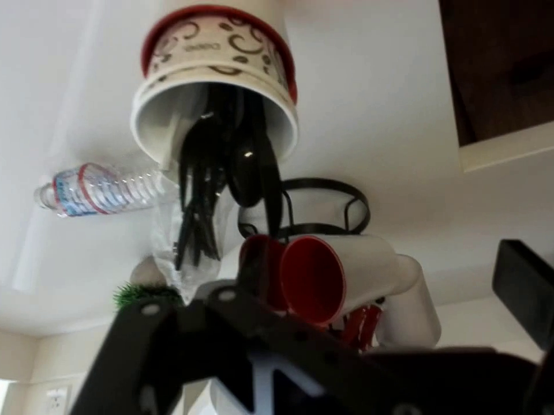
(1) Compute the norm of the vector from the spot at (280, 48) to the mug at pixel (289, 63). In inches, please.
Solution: 0.4 inches
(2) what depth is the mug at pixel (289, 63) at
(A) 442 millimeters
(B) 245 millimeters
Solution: B
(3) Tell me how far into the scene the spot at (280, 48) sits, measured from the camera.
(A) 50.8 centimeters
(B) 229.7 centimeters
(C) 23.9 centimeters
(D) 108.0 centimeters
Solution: C
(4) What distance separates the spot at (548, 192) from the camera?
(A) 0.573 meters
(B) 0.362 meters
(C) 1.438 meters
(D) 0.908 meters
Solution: A
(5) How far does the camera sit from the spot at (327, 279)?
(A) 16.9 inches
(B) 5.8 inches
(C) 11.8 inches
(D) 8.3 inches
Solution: A
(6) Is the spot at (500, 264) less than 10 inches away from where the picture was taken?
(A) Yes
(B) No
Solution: A
